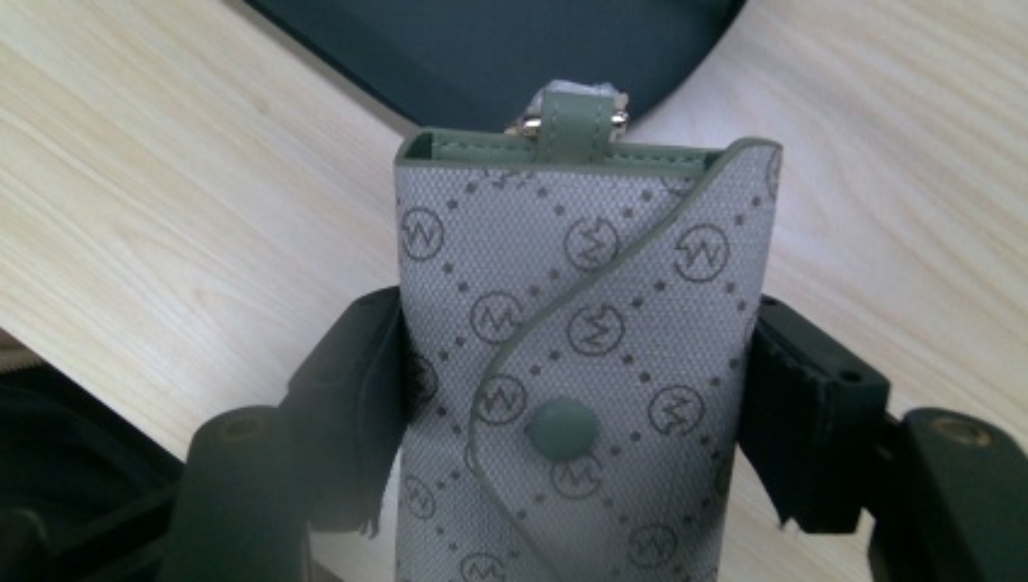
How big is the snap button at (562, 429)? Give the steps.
Real size ≈ 1.0 cm
Edges: (540, 452), (586, 406)
Size in the image = √((586 − 540)² + (452 − 406)²) = 65 px
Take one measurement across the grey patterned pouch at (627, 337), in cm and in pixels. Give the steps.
Real size ≈ 5.2 cm
Edges: (410, 337), (747, 337)
Size in the image = 747 − 410 = 337 px
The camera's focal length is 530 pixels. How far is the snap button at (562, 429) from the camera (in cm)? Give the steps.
Depth = focal length × real size / size in the image = 530 × 1.0 / 65 = 8.2 cm
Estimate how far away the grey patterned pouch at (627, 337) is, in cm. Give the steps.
Depth = focal length × real size / size in the image = 530 × 5.2 / 337 = 8.2 cm
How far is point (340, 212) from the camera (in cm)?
20.9
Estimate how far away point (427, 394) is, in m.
0.085
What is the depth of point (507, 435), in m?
0.082
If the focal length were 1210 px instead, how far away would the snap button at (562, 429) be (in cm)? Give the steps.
Depth = focal length × real size / size in the image = 1210 × 1.0 / 65 = 18.6 cm
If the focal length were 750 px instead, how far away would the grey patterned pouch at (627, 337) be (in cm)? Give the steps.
Depth = focal length × real size / size in the image = 750 × 5.2 / 337 = 11.6 cm
